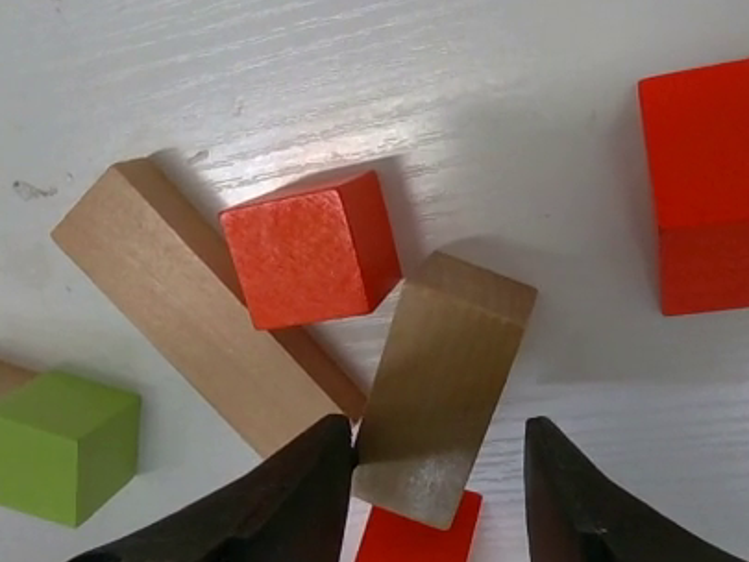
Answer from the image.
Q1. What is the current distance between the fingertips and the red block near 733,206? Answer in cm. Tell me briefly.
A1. The red block near 733,206 lies roughly 7.1 centimetres from the fingertips.

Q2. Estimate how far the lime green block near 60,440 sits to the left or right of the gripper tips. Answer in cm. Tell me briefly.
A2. Measured left/right from the fingertips, the lime green block near 60,440 sits 8.4 centimetres left.

